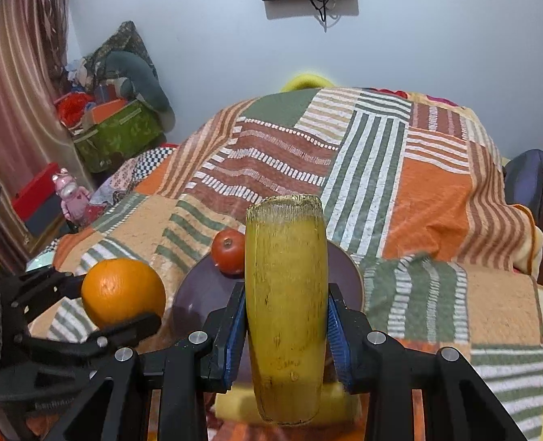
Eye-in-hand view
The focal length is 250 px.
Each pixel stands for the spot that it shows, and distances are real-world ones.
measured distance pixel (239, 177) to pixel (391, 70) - 0.991 m
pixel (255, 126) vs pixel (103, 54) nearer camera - pixel (255, 126)
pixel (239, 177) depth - 0.361 m
